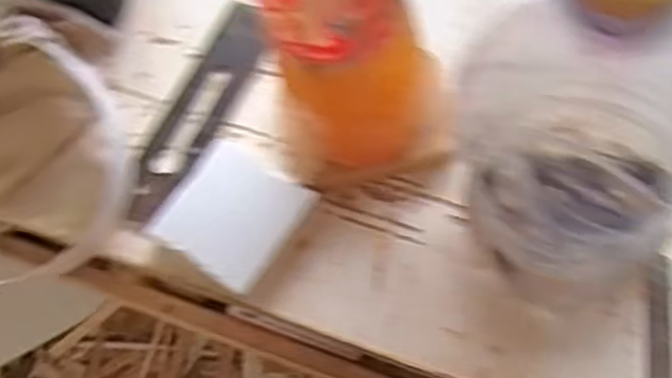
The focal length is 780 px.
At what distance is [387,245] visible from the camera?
50.2 cm

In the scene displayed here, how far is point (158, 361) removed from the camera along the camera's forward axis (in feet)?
4.221

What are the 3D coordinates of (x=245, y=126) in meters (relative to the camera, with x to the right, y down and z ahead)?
(-0.061, -0.043, 0.563)

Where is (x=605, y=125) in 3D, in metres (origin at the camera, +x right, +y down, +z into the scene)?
(0.173, -0.041, 0.482)

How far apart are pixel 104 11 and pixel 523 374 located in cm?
39.5

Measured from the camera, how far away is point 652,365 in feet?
1.440

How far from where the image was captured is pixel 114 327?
1.340m

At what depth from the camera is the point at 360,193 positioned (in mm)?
515

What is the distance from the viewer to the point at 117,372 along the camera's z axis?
131.2cm

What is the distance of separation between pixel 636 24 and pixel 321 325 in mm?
311

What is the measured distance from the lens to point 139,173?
549 mm

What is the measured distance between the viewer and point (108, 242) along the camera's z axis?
20.89 inches

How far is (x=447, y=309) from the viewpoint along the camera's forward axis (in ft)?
1.573

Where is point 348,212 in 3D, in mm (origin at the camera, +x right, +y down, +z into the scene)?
(10, 16, 514)
